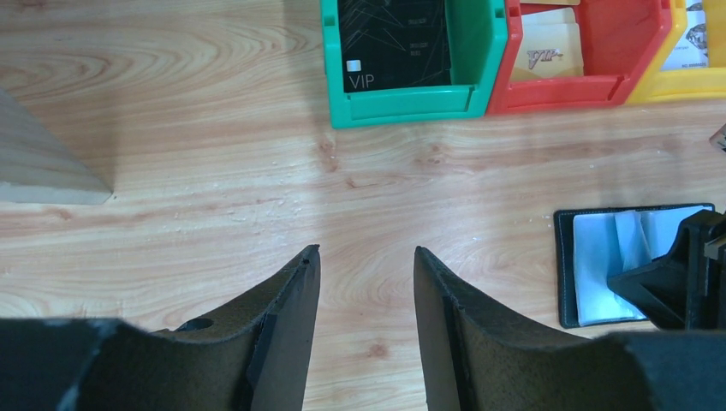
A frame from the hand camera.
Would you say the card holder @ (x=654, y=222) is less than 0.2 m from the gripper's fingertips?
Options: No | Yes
No
